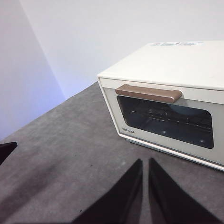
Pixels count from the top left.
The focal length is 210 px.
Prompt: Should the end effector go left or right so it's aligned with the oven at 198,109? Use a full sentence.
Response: Relative to the gripper, the oven at 198,109 is on the right.

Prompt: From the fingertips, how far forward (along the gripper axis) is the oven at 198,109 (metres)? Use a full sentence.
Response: The along-axis distance from the fingertips to the oven at 198,109 works out to 0.232 m.

